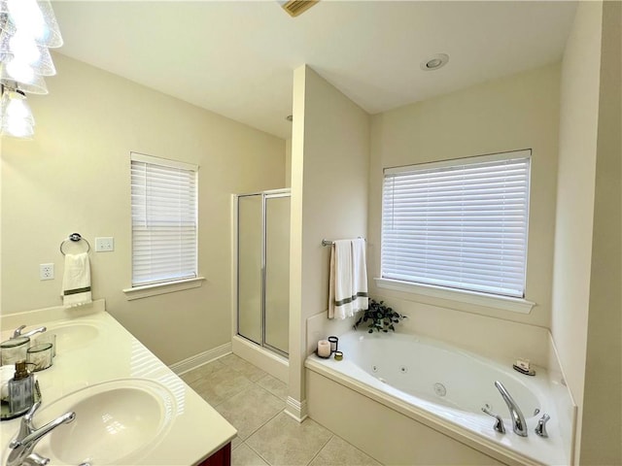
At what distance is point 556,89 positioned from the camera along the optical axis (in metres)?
1.72

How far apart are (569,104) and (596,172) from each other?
0.84 m

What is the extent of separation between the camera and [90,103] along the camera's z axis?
71.5 inches

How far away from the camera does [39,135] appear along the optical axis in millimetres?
1615

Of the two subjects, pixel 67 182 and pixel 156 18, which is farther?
pixel 67 182

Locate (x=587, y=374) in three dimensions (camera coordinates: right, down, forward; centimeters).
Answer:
(103, 53, 92)

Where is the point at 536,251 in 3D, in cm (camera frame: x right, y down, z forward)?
(165, 14, 182)

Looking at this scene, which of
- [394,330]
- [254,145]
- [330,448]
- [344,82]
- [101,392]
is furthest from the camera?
[254,145]

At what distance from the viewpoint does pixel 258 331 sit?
264cm

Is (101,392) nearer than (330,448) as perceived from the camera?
Yes

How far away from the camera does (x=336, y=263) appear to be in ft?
6.76

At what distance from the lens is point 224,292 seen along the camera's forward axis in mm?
2738

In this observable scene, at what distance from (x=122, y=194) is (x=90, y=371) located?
137cm

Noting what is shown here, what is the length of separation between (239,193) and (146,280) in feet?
4.05

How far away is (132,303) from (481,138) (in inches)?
125

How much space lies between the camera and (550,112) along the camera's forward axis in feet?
5.74

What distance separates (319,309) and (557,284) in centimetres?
159

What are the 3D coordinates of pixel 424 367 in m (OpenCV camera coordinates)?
(0.98, 1.17, 2.15)

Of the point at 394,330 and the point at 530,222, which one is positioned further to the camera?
the point at 394,330

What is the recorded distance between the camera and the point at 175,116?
2.27 metres

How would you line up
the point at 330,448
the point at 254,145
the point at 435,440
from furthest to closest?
the point at 254,145, the point at 330,448, the point at 435,440

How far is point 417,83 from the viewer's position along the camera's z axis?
2.01m

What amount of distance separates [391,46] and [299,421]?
8.87 ft
